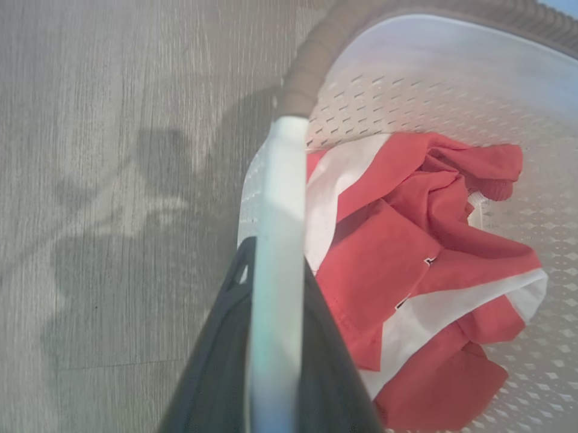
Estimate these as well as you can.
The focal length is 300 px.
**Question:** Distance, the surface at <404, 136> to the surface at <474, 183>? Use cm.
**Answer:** 9.6 cm

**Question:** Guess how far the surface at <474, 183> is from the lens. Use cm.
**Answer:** 25.7 cm

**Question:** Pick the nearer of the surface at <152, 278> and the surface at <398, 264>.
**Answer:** the surface at <398, 264>

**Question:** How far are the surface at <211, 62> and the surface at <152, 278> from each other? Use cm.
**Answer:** 18.2 cm

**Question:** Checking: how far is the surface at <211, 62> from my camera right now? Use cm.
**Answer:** 24.0 cm

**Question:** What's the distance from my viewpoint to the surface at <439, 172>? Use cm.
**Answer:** 21.4 cm

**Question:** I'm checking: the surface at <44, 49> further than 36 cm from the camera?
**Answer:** no

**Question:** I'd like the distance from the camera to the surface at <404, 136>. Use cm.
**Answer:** 20.8 cm

